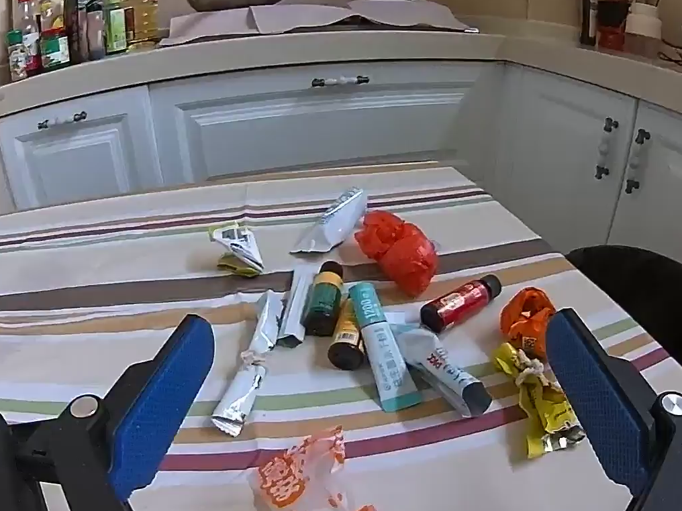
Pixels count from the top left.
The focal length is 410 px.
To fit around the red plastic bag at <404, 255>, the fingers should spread 2 inches.
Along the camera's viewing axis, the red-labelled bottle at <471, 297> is 12 inches out.
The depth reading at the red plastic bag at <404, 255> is 12 inches.
